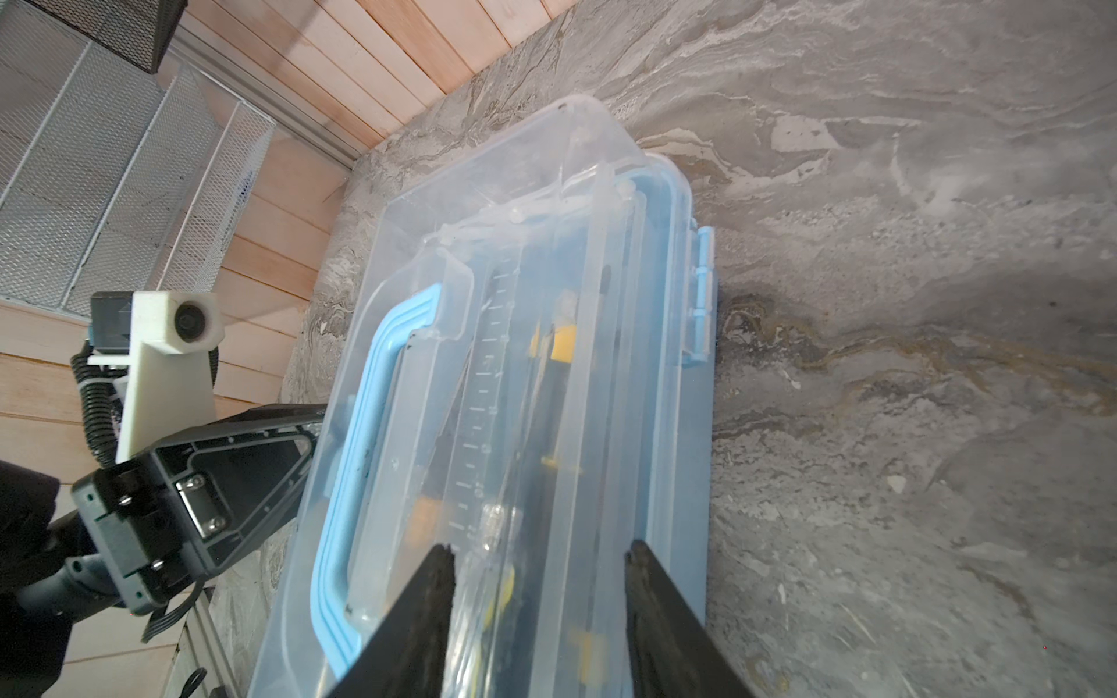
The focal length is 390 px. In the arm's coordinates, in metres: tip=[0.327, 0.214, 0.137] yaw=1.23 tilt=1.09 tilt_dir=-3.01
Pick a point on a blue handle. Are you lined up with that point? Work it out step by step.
Blue handle: at (351, 488)
Where the gripper would land if lowered vertically: (585, 560)
Gap right in the image: about -0.116 m
Gap up in the image: about 0.026 m
Image right, in the arm's axes = (cos(yaw), sin(yaw)) = (cos(1.23), sin(1.23)) = (0.334, 0.942)
Image up, in the arm's axes = (-sin(yaw), cos(yaw)) = (-0.942, 0.334)
Move = gap right * image right + gap up * image up = -0.116 * (0.334, 0.942) + 0.026 * (-0.942, 0.334) = (-0.063, -0.101) m
Target = tip + move = (0.327, 0.214) + (-0.063, -0.101) = (0.264, 0.113) m
Length of the move = sqrt((-0.063)^2 + (-0.101)^2) = 0.119 m
Lined up (within 0.02 m)? 0.119 >= 0.02, so no
